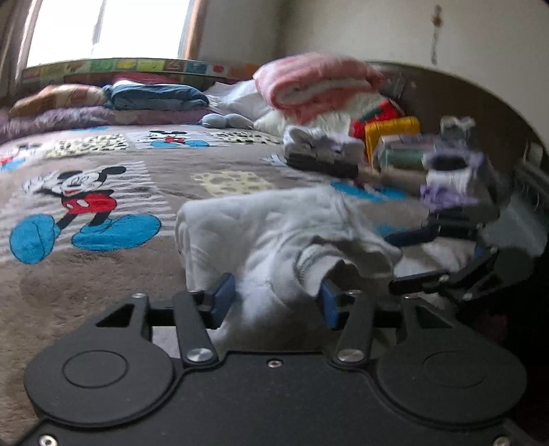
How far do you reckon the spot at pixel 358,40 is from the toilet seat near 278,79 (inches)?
This photo doesn't show any toilet seat.
Point to a bed, then give the depth in inches.
103,261, 7.9 inches
What is the distance between the spot at pixel 278,356 and the spot at pixel 318,166, measured point to point (inches)?
23.7 inches
Could you estimate how far the spot at pixel 395,21 is from the camera (inches)?
40.8 inches
